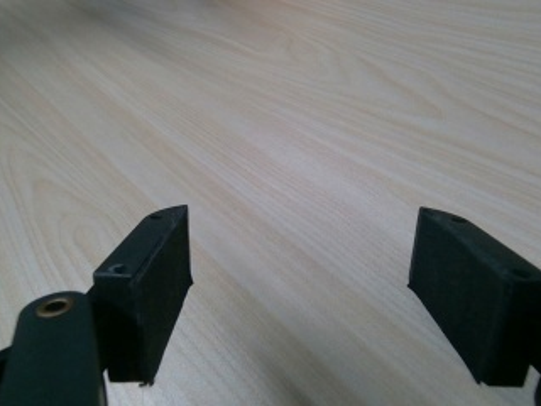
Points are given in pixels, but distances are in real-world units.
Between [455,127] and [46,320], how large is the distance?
7.25 inches

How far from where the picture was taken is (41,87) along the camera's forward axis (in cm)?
26.4

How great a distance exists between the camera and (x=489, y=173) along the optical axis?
0.161 metres

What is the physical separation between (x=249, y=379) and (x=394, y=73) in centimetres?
17.9

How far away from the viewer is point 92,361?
0.169 feet

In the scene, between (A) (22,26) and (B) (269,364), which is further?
(A) (22,26)

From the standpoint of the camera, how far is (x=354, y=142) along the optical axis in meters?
0.184

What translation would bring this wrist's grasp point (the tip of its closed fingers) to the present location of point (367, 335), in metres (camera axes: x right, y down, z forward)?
(0.026, 0.039, 0.015)

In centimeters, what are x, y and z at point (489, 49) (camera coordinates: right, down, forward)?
(12.7, -8.9, 21.3)

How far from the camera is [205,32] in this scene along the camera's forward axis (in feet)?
0.906

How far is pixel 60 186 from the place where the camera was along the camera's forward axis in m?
0.196

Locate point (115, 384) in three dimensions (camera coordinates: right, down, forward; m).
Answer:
(-0.054, 0.064, 0.128)

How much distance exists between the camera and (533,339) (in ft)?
0.223

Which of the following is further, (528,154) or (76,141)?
(76,141)

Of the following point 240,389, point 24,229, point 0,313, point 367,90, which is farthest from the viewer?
point 367,90

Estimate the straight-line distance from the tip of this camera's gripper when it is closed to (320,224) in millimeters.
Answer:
48

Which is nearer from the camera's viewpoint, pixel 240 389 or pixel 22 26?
pixel 240 389

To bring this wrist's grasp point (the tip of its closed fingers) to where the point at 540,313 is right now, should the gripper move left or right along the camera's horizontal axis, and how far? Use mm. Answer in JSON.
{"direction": "right", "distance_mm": 42}

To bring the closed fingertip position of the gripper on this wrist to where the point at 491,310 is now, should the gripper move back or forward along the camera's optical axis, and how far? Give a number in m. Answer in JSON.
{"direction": "back", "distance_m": 0.042}

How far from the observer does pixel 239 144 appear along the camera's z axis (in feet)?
0.642

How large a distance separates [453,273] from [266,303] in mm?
75

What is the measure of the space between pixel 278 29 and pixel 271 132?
10.8 centimetres

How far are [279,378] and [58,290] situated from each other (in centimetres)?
10.2

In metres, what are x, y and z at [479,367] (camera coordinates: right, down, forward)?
(0.042, 0.033, 0.074)

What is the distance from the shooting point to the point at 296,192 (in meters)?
0.170

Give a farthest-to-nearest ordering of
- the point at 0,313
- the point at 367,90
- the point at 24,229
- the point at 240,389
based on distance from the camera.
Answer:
the point at 367,90, the point at 24,229, the point at 0,313, the point at 240,389

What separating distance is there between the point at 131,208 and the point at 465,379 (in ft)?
0.504
